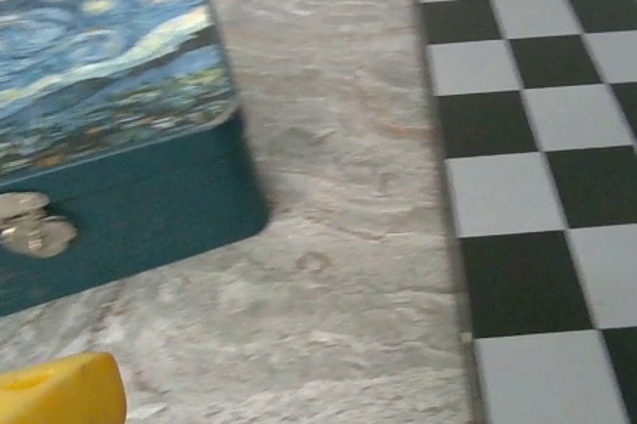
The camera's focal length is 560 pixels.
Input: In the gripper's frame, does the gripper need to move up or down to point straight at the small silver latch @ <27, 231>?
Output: down
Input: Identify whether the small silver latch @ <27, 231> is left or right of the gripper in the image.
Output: left
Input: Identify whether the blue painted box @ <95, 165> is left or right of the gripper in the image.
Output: left
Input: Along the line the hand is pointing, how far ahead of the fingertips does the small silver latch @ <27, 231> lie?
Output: 4.3 in
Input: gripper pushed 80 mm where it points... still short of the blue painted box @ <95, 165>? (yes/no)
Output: yes
